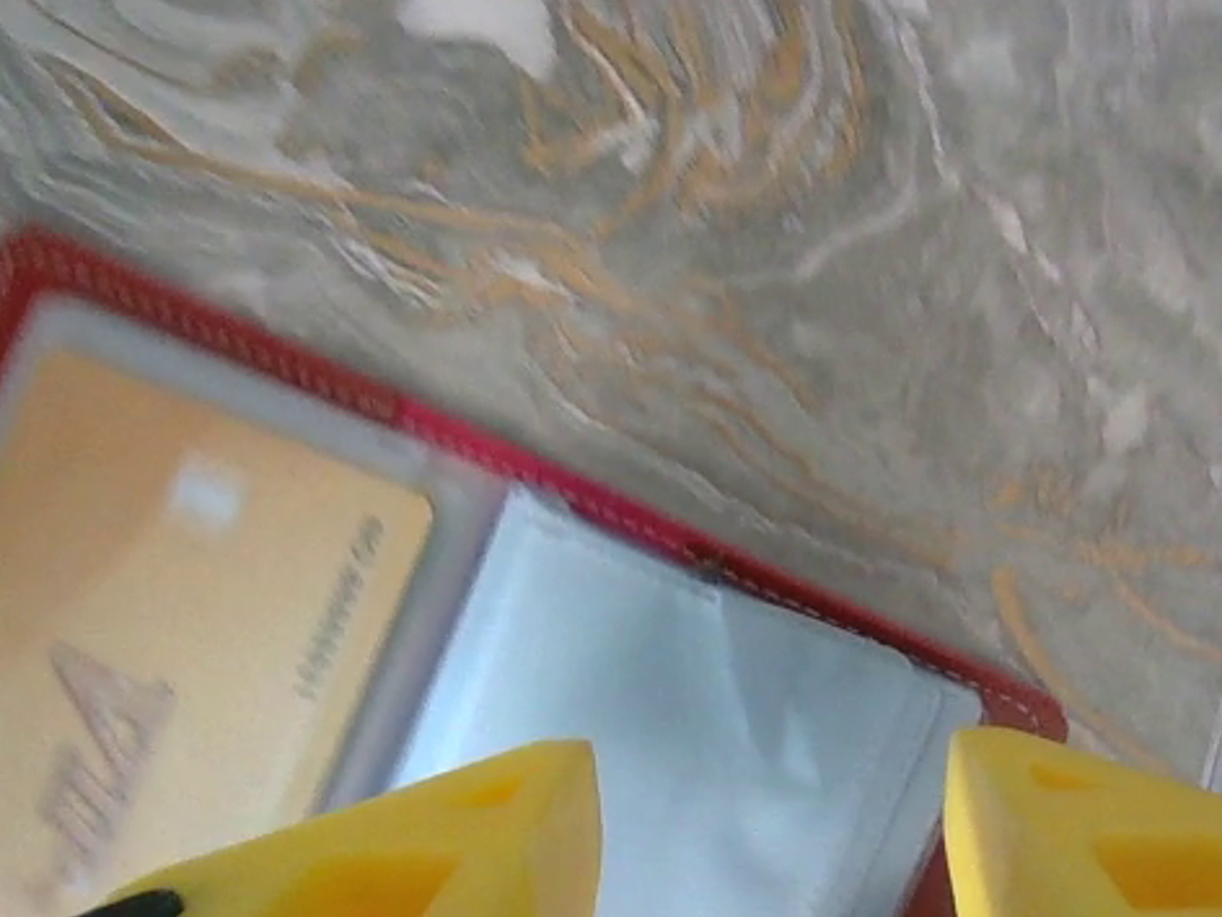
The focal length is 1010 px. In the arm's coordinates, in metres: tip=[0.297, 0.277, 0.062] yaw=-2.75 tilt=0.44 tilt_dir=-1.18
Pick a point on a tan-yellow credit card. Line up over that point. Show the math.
Tan-yellow credit card: at (169, 586)
Going straight down, the gripper lands at: (772, 654)
Offset right in the image ≈ -0.082 m
Offset up in the image ≈ 0.012 m
Image right, in the arm's axes = (cos(yaw), sin(yaw)) = (cos(-2.75), sin(-2.75)) = (-0.924, -0.382)
Image up, in the arm's axes = (-sin(yaw), cos(yaw)) = (0.382, -0.924)
Move = offset right · image right + offset up · image up = -0.082 · (-0.924, -0.382) + 0.012 · (0.382, -0.924) = (0.080, 0.020) m
Goal = tip + move = (0.297, 0.277) + (0.080, 0.020) = (0.377, 0.297) m
Length of the move = √(0.080² + 0.020²) = 0.082 m
Lined up already (within 0.02 m)? 0.082 ≥ 0.02, so no
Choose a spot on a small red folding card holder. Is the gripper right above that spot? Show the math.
Small red folding card holder: at (42, 268)
Going straight down, the gripper lands at: (772, 654)
Offset right in the image ≈ -0.098 m
Offset up in the image ≈ 0.056 m
Image right, in the arm's axes = (cos(yaw), sin(yaw)) = (cos(-2.75), sin(-2.75)) = (-0.924, -0.382)
Image up, in the arm's axes = (-sin(yaw), cos(yaw)) = (0.382, -0.924)
Move = offset right · image right + offset up · image up = -0.098 · (-0.924, -0.382) + 0.056 · (0.382, -0.924) = (0.112, -0.014) m
Goal = tip + move = (0.297, 0.277) + (0.112, -0.014) = (0.409, 0.263) m
Length of the move = √(0.112² + (-0.014)²) = 0.113 m
Lined up (within 0.02 m)? 0.113 ≥ 0.02, so no
